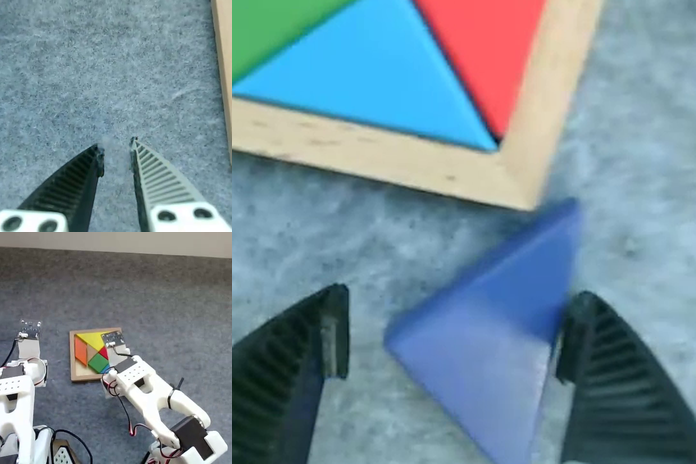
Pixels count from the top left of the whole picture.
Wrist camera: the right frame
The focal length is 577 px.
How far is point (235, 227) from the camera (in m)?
0.117
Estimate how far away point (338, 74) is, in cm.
9.8
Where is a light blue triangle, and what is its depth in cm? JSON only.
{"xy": [372, 67], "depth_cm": 9.7}
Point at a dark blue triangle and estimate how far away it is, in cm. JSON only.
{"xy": [493, 335], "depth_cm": 11.3}
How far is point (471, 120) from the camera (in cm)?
9.9
